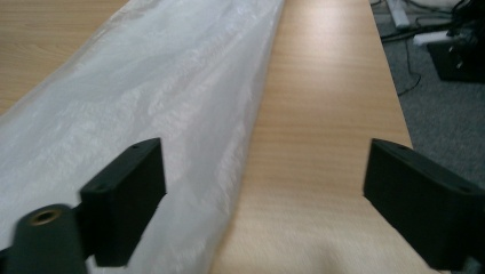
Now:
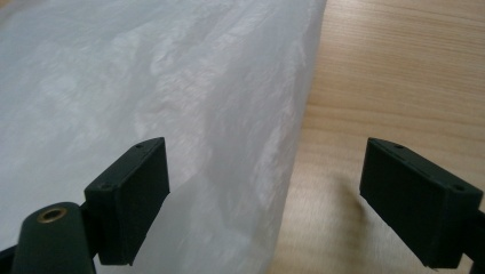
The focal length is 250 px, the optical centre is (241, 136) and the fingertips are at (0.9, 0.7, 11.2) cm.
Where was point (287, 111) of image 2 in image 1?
[239, 129]
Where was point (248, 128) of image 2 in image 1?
[214, 143]
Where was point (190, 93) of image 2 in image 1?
[175, 125]
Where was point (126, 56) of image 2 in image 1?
[131, 105]
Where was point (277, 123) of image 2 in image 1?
[232, 138]
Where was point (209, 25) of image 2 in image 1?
[188, 80]
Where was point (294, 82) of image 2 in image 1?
[243, 111]
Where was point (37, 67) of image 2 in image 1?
[68, 117]
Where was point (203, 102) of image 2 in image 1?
[184, 131]
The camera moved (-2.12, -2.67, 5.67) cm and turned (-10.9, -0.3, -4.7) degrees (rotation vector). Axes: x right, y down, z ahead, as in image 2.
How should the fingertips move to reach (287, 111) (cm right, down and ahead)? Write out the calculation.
Same point in image 1: (239, 129)
Lens distortion: small
Without the rotation = (239, 129) rotated by (10.9, 0.3, 4.7) degrees = (243, 81)
Shift in x = 243 - 287 = -44 px
Pixels from centre = 243 - 241 = 2 px
Depth = (focal length × move right - pixels from centre × move ahead) / shift = (250 × (-2.12) - 2 × 5.67) / (-44) = (-530 - 11.34) / (-44) = -541.34 / (-44) = 12.3 cm
Right of the camera = (x - centre x) × depth / focal length = (287 - 241) × 12.3 / 250 = 2.3 cm
Down from the camera = (y - centre y) × depth / focal length = (111 - 136) × 12.3 / 250 = -1.2 cm
Offset = (right, down, depth) - fingertips = (2.3, -1.2, 12.3) - (0.9, 0.7, 11.2) = (1.4, -1.9, 1.1) cm
Would closing now pinch that exact spot? no
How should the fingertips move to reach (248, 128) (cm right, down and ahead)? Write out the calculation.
Same point in image 1: (214, 143)
Lens distortion: small
Without the rotation = (214, 143) rotated by (10.9, 0.3, 4.7) degrees = (216, 93)
Shift in y = 93 - 128 = -35 px
Pixels from centre = 93 - 136 = -43 px
Depth = (focal length × move down - pixels from centre × move ahead) / shift = (250 × (-2.67) - (-43) × 5.67) / (-35) = (-667.5 - (-243.81)) / (-35) = -423.69 / (-35) = 12.1 cm
Right of the camera = (x - centre x) × depth / focal length = (248 - 241) × 12.1 / 250 = 0.3 cm
Down from the camera = (y - centre y) × depth / focal length = (128 - 136) × 12.1 / 250 = -0.4 cm
Offset = (right, down, depth) - fingertips = (0.3, -0.4, 12.1) - (0.9, 0.7, 11.2) = (-0.6, -1.1, 0.9) cm
Would closing now pinch that exact spot? maybe
